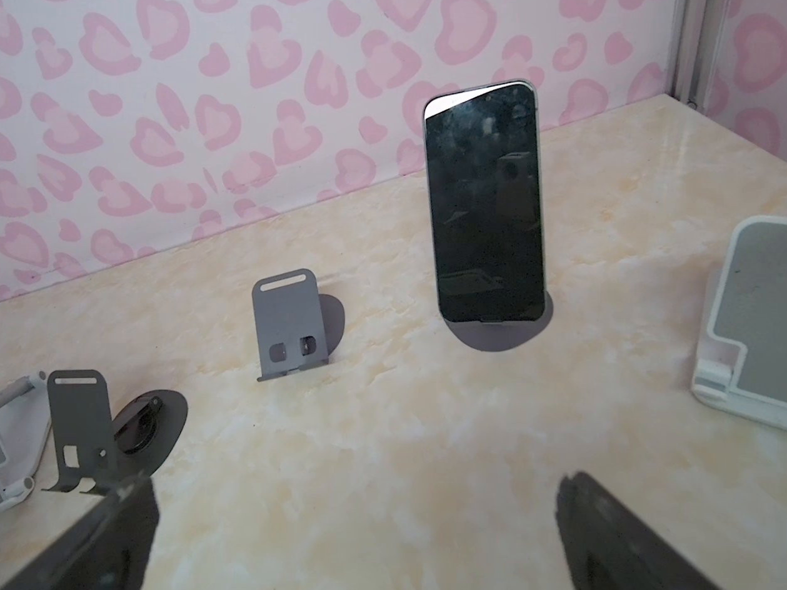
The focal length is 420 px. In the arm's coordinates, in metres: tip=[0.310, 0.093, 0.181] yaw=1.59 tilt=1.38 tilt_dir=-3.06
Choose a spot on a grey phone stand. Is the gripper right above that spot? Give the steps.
Grey phone stand: at (108, 449)
Where the gripper would land: below the image
Offset right in the image: about -0.227 m
Offset up in the image: about 0.119 m
Image right, in the arm's axes = (cos(yaw), sin(yaw)) = (cos(1.59), sin(1.59)) = (-0.019, 1.000)
Image up, in the arm's axes = (-sin(yaw), cos(yaw)) = (-1.000, -0.019)
Move = offset right * image right + offset up * image up = -0.227 * (-0.019, 1.000) + 0.119 * (-1.000, -0.019) = (-0.115, -0.229) m
New position = tip + move = (0.310, 0.093) + (-0.115, -0.229) = (0.195, -0.136) m
Length of the move = sqrt((-0.115)^2 + (-0.229)^2) = 0.256 m
Lined up (within 0.02 m)? 0.256 >= 0.02, so no
